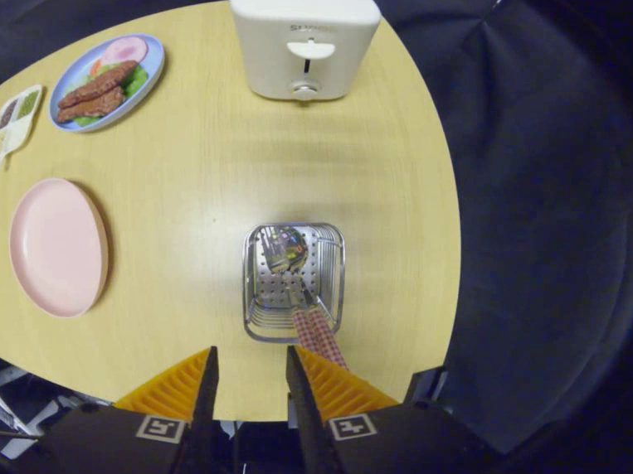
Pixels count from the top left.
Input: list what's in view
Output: White toaster, metal basket with utensils, pink plate, blue plate with food, part of a white sectioned dish, wooden table, dark fabric and gripper fingers.
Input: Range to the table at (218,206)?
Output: 288 mm.
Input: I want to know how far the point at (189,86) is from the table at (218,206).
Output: 204 mm.
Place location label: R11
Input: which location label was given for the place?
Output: The place location label is R11.
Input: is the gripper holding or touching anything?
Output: It doesn't look like it's holding anything, though one finger is right by the red-checked utensil handles so contact is hard to rule out.
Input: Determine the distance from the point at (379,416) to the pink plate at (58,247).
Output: 415 mm.
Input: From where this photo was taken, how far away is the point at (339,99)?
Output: 314 mm.
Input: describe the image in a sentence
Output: A wrist or gripper camera looks down at a light wood table with a white toaster, a metal basket holding utensils, a pink plate and a blue plate of food, with two orange-padded gripper fingers at the bottom.
